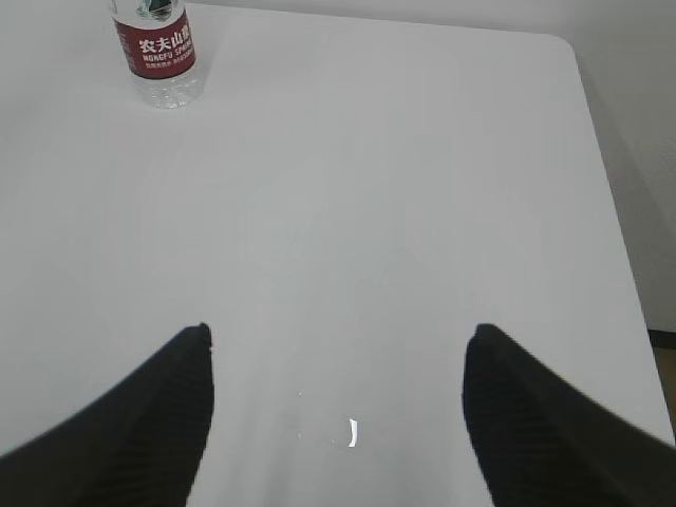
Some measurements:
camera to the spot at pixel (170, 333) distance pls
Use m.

It's about 0.363 meters away.

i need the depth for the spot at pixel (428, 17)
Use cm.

Maybe 62.8 centimeters.

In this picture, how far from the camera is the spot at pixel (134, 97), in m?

I'd estimate 0.518 meters.

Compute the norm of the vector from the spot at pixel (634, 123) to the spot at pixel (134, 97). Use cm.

The distance is about 60.9 centimeters.

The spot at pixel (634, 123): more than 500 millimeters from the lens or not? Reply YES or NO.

YES

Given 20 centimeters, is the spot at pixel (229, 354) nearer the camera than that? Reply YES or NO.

NO

